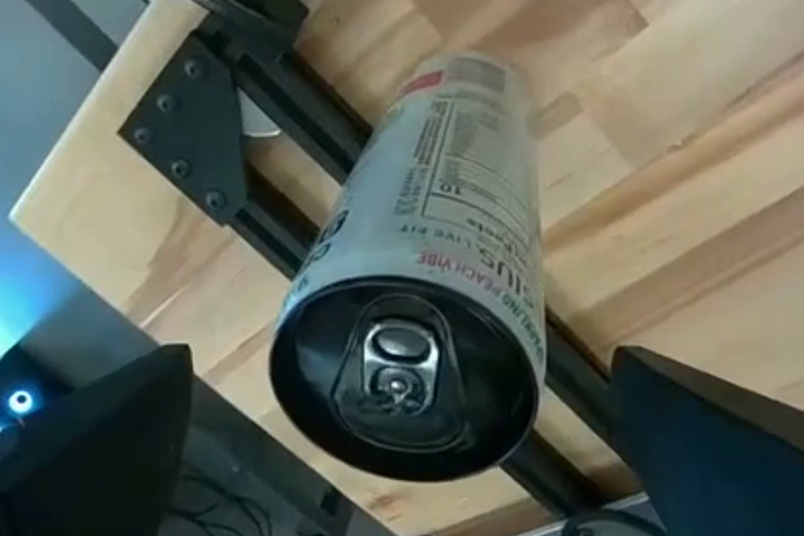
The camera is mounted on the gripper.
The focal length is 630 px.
<question>If I wanted my jaws lined up with the silver can located at (430, 276), how far would I slide sideways, in centimetres?</question>
<answer>My estimate is 0.4 cm right.</answer>
<question>Measured only along the gripper's pointing direction, how far away from the fingertips is the silver can located at (430, 276), in centimetres?</question>
<answer>Close to 0.7 cm.</answer>
